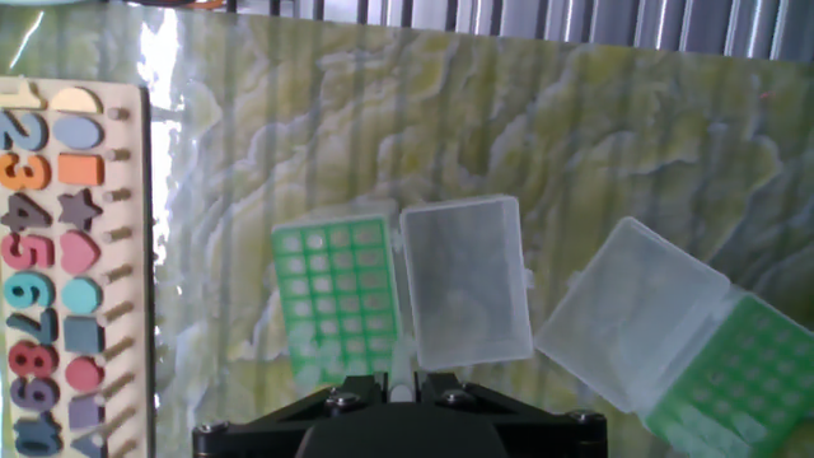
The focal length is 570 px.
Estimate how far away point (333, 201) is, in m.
0.550
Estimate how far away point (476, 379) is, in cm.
57.3
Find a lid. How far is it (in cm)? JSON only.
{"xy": [645, 294], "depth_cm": 54.6}
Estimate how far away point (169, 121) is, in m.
0.546
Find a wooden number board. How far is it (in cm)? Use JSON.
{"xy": [74, 139], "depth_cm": 53.9}
